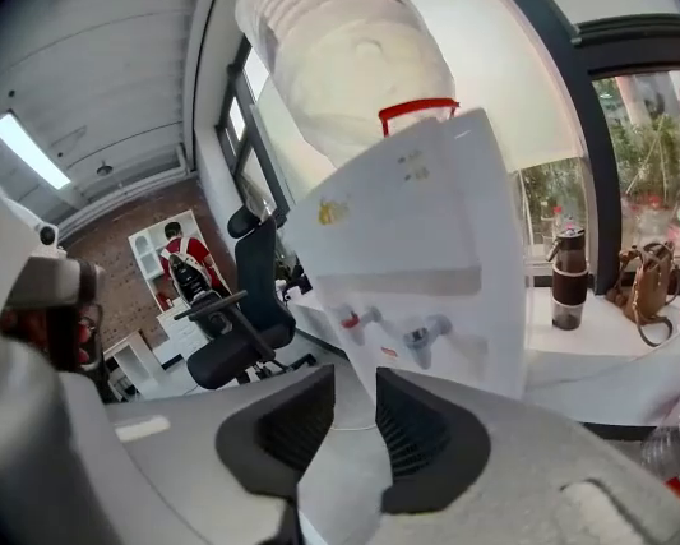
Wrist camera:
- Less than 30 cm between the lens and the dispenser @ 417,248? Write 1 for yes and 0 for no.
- 1
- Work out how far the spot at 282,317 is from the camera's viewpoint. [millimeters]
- The depth is 947 mm.
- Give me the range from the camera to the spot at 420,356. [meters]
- 0.170 m.
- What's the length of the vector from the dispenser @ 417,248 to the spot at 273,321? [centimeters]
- roughly 93.2 cm
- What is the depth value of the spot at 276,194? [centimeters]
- It's roughly 142.2 cm from the lens.
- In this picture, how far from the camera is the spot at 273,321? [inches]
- Its depth is about 37.0 in.
